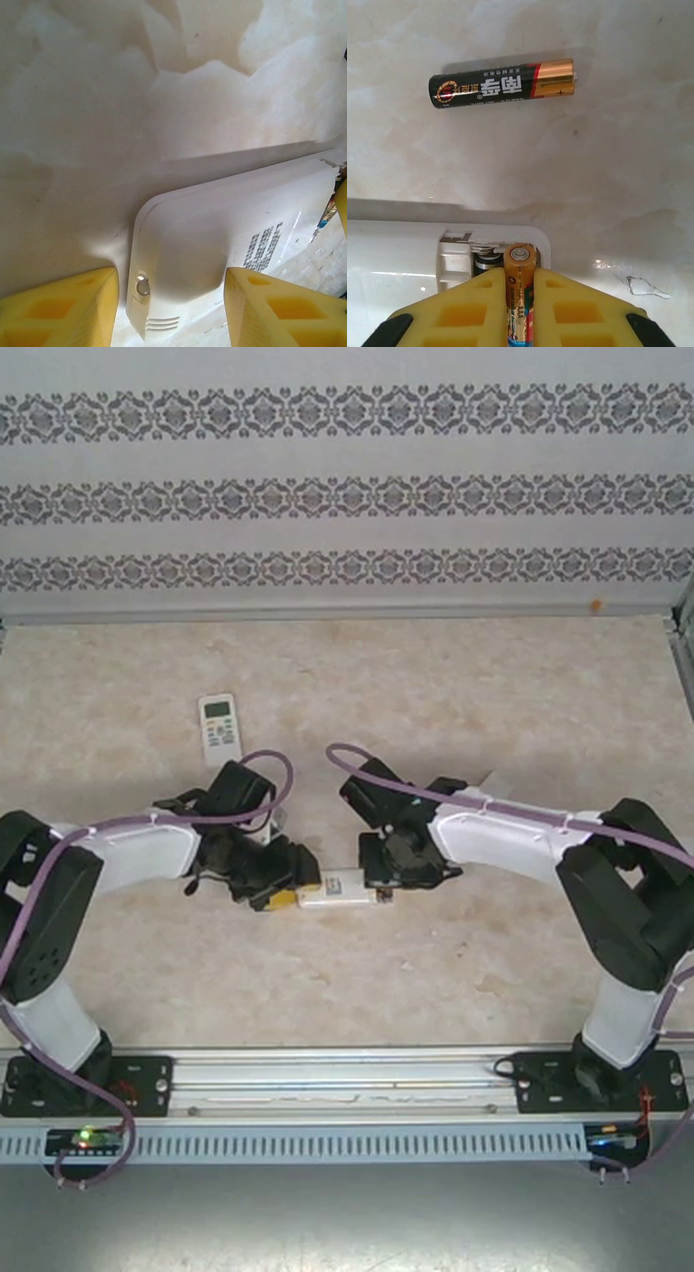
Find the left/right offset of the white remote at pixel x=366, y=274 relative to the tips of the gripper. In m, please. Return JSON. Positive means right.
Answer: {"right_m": -0.051}
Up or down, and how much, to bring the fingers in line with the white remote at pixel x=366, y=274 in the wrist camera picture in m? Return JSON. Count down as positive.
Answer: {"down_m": -0.002}
